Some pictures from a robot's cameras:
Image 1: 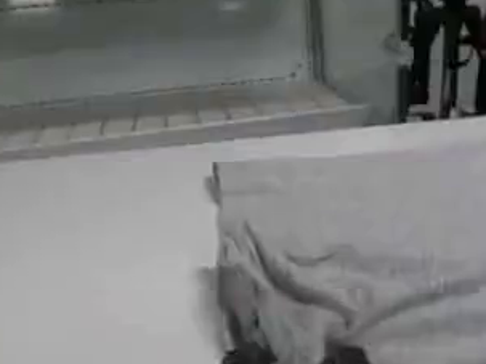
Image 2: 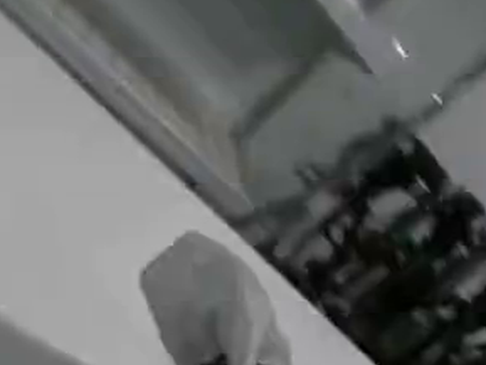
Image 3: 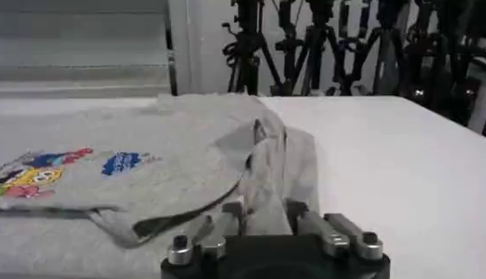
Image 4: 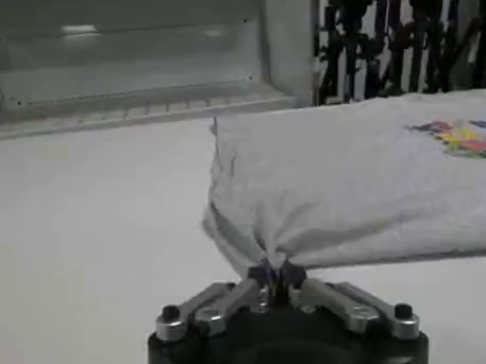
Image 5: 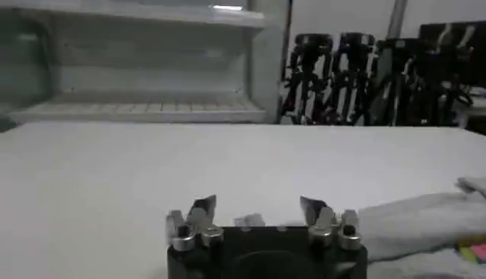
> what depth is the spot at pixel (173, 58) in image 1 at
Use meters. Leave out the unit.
1.26
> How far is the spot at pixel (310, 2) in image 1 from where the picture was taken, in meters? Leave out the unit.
1.22
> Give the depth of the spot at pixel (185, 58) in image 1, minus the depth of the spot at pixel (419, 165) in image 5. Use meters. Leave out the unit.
0.78
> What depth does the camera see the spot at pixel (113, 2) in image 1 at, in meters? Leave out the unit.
1.21
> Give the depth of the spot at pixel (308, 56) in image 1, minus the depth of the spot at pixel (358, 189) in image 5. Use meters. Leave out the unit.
0.87
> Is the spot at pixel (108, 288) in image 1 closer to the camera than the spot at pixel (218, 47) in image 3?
yes
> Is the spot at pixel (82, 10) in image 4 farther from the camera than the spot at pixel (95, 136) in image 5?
yes
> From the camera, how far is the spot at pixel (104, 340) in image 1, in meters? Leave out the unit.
0.24
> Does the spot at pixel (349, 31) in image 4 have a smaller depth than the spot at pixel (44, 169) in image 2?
no
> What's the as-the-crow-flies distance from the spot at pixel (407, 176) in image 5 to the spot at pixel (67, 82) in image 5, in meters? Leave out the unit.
1.38
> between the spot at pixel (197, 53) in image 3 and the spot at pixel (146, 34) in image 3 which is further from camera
spot at pixel (197, 53) in image 3
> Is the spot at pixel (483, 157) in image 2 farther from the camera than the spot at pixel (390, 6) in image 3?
yes
